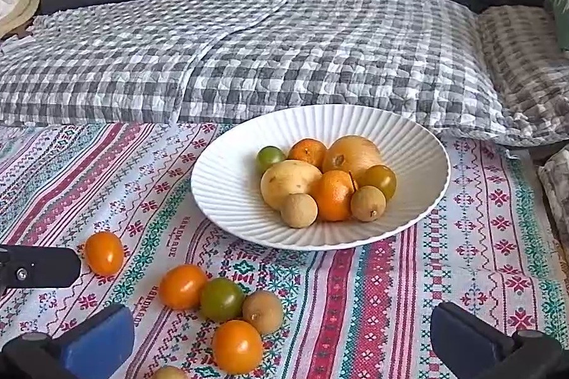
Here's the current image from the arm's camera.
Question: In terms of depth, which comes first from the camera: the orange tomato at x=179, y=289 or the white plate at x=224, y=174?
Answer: the orange tomato

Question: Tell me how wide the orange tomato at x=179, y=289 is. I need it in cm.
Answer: 2.9 cm

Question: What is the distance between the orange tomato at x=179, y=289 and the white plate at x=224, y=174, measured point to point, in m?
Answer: 0.127 m

